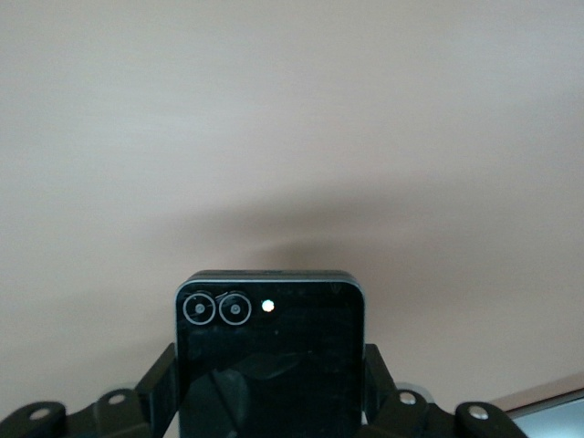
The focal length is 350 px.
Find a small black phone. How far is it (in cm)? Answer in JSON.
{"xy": [270, 341], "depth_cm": 13.4}
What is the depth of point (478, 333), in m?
0.312
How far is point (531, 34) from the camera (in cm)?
26.9
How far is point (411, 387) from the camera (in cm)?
31.1
